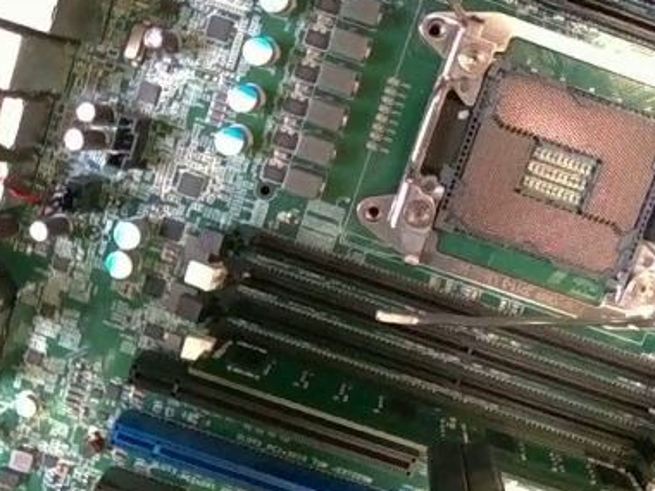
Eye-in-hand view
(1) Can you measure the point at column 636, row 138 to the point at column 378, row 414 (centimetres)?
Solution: 10.8
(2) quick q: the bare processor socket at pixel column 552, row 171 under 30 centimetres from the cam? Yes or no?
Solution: yes
